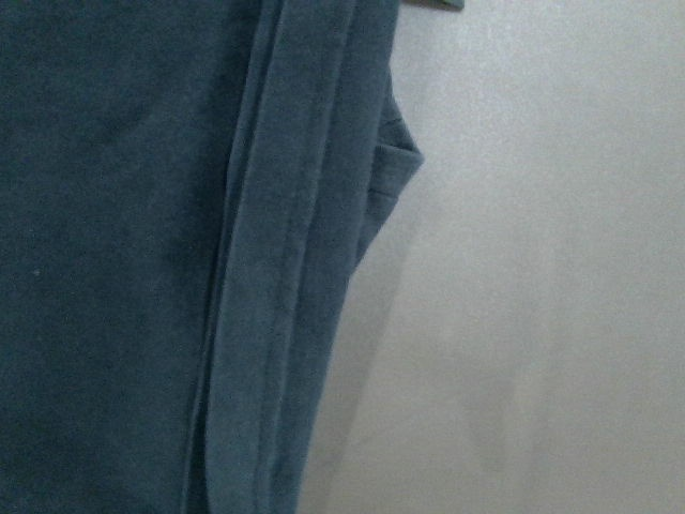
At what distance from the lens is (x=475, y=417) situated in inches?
6.68

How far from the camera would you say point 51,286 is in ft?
0.473

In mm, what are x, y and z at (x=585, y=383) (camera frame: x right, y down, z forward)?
(88, 47, 179)

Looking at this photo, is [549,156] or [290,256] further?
[549,156]

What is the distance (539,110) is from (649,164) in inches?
1.98

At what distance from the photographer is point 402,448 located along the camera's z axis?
0.163 meters

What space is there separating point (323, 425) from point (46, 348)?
85 millimetres

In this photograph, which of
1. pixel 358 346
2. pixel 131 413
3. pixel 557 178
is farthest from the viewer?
pixel 557 178

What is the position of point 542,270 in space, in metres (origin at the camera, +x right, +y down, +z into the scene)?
(0.072, 0.005, 0.180)

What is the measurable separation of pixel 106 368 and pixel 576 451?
15.9 centimetres

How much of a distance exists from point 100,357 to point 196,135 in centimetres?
7.2

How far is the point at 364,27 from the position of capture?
163 millimetres

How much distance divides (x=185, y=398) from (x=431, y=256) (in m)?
0.092

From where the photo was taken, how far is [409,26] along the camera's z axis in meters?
0.178

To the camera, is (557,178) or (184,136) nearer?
(184,136)

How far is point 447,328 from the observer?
0.560ft

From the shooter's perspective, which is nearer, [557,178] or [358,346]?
[358,346]

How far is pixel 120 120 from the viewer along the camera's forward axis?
15.1 cm

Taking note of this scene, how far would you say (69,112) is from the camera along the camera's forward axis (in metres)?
0.150

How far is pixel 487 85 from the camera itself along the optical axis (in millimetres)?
183

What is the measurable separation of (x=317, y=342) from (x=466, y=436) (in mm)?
63

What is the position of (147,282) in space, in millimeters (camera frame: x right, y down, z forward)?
(-58, 8, 147)

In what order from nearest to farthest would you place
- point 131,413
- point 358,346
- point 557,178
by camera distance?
1. point 131,413
2. point 358,346
3. point 557,178
